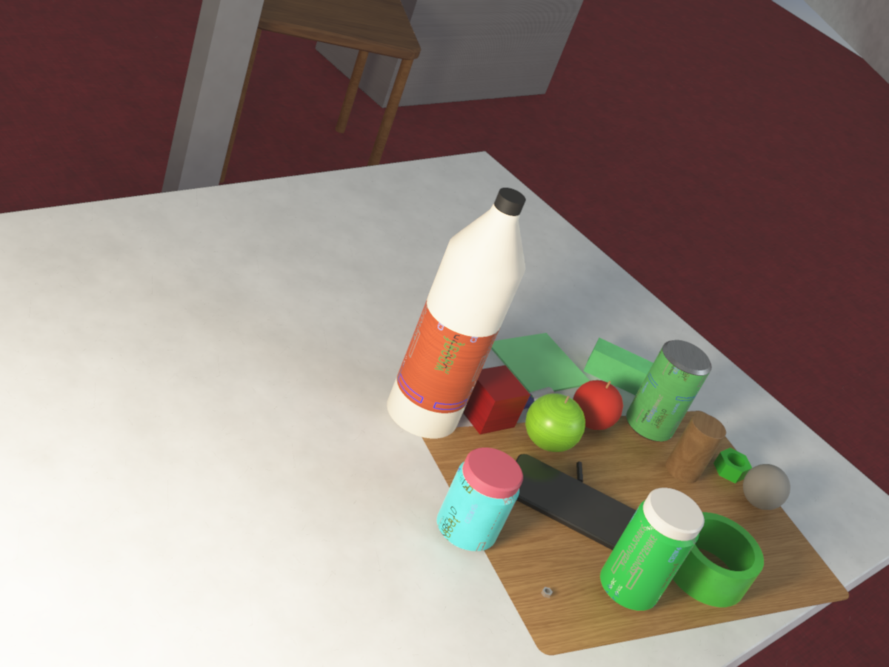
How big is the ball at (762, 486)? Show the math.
Real size ≈ 5.5 cm
Edges: (743, 486), (790, 486)
Size in the image = 790 - 743 = 47 px
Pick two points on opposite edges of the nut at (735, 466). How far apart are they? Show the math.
Real size ≈ 4.2 cm
Edges: (716, 457), (746, 472)
Size in the image = √((746 - 716)² + (472 - 457)²) = 34 px
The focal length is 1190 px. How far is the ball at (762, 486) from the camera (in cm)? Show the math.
Distance = focal length × real size / size in the image = 1190 × 5.5 / 47 = 139.3 cm
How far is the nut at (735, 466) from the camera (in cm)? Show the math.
Distance = focal length × real size / size in the image = 1190 × 4.2 / 34 = 147.0 cm
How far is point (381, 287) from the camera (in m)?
1.595
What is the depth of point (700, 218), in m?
3.761
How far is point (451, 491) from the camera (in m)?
1.241
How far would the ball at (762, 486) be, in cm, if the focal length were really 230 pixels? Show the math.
Distance = focal length × real size / size in the image = 230 × 5.5 / 47 = 26.9 cm
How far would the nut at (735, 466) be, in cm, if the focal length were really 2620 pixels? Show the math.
Distance = focal length × real size / size in the image = 2620 × 4.2 / 34 = 323.6 cm
